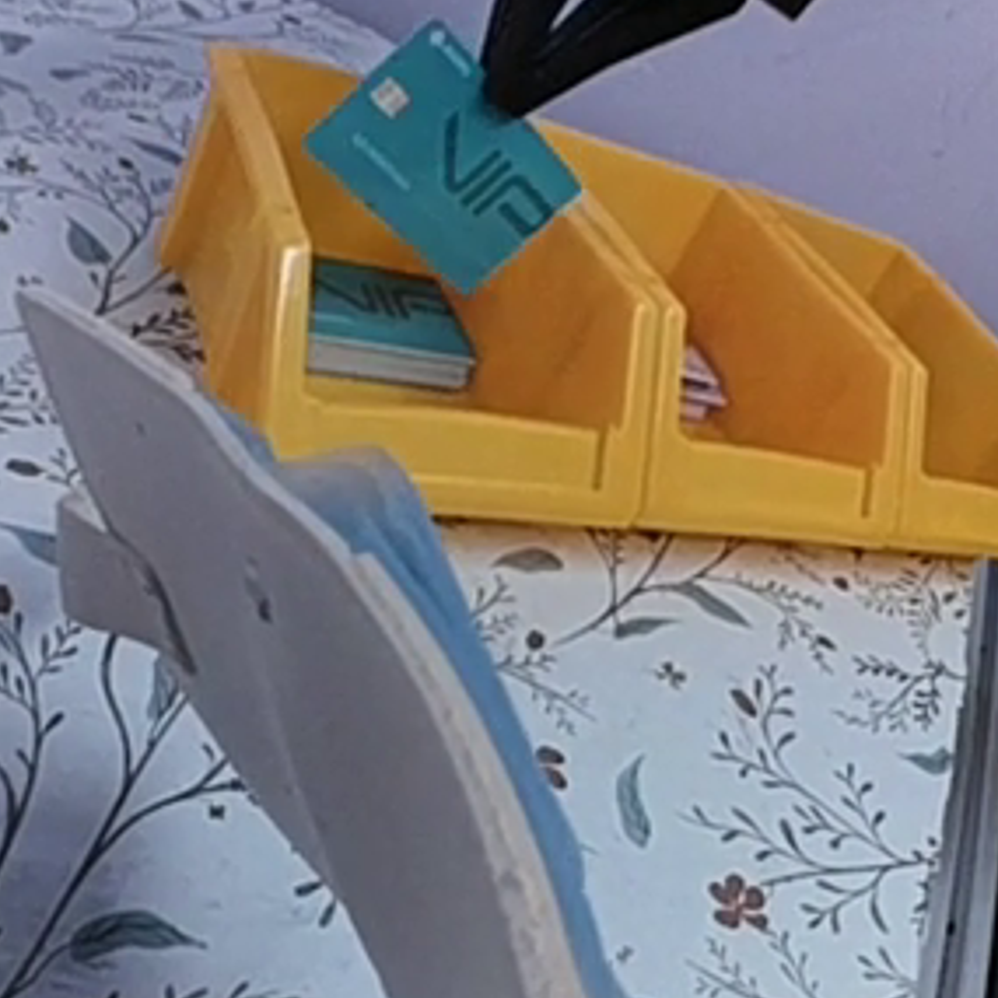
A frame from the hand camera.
<question>Is the teal credit card seen at (x=453, y=173)'s width under 8 cm? Return a boolean.</question>
<answer>true</answer>
<question>What's the camera depth reading for the teal credit card seen at (x=453, y=173)? Reply in plain English.</question>
<answer>That's 34 cm.</answer>
